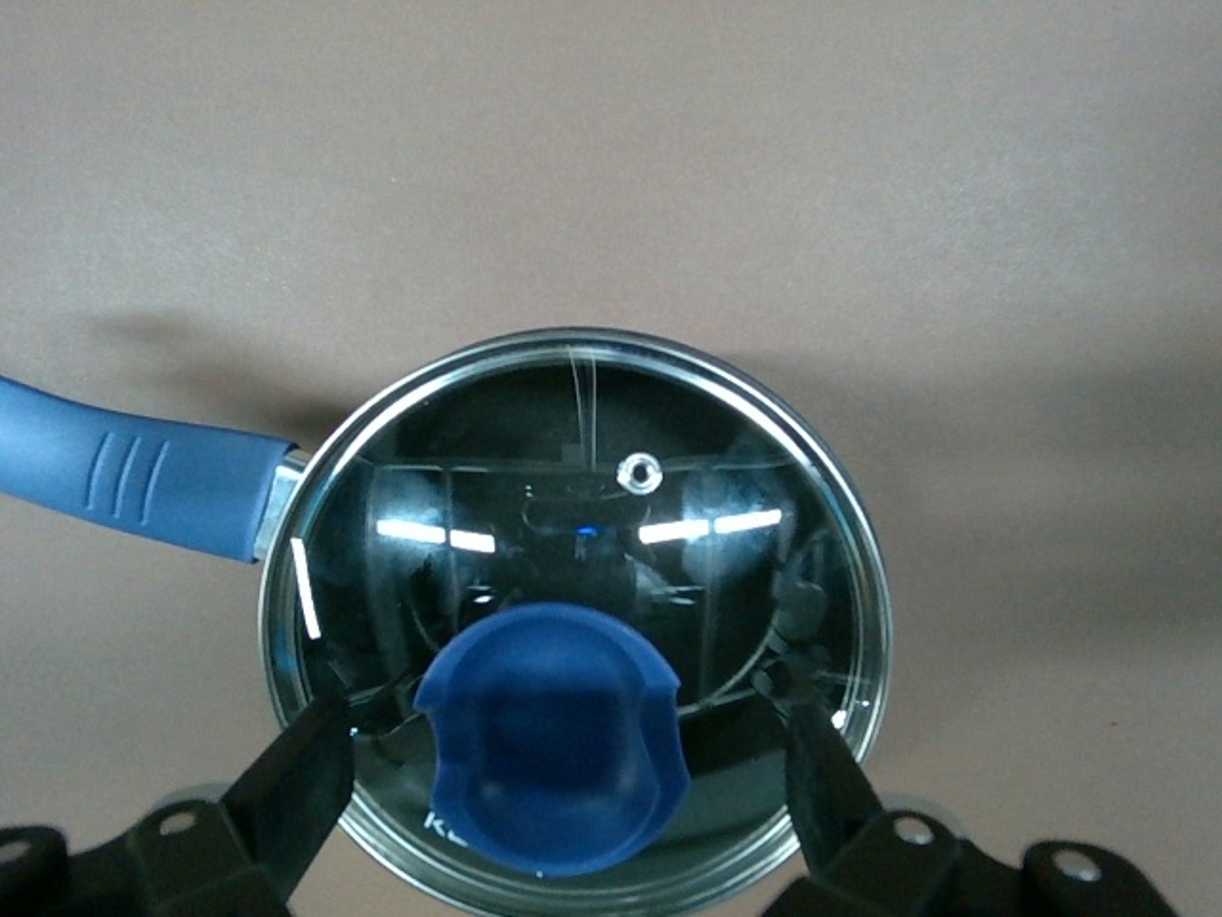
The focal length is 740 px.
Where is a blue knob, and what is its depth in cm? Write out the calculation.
Location: (548, 698)
Edge pixels: (532, 603), (577, 873)
Size in the image = √((577 - 532)² + (873 - 603)²) = 274 px
Real size ≈ 6.0 cm
Depth = focal length · real size / size in the image = 740 · 6.0 / 274 = 16.2 cm
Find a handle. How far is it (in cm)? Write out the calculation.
Location: (188, 486)
Edge pixels: (120, 527), (144, 417)
Size in the image = √((144 - 120)² + (527 - 417)²) = 113 px
Real size ≈ 3.1 cm
Depth = focal length · real size / size in the image = 740 · 3.1 / 113 = 20.3 cm
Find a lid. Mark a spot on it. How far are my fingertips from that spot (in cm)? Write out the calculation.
Where the fingertips would meet: pixel (570, 746), depth ≈ 16.4 cm
Lid: pixel (608, 472), depth ≈ 20.4 cm
Forward = object depth - fingertip depth = 20.4 - 16.4 = 4.0 cm
Right of the fingertips ≈ 0.8 cm
Down from the fingertips ≈ -6.1 cm
Straight-line distance = √(forward² + right² + down²) = √(4.0² + 0.8² + (-6.1)²) = 7.3 cm
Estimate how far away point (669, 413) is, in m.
0.201
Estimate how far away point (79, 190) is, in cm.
27.0
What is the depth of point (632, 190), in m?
0.264
